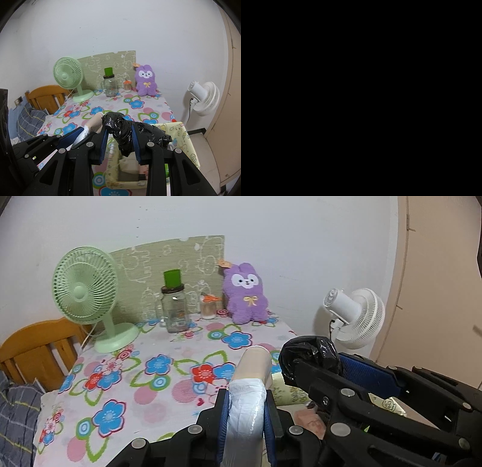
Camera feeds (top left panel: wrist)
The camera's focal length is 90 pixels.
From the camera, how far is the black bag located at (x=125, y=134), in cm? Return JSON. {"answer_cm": 10.7}
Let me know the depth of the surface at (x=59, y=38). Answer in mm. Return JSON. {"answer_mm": 514}
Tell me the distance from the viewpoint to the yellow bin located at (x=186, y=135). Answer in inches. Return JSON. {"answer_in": 7.0}
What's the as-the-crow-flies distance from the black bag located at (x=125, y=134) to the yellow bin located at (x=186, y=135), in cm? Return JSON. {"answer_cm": 18.4}
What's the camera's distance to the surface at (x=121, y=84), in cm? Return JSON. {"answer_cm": 70.8}
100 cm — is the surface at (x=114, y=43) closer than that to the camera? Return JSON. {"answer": true}
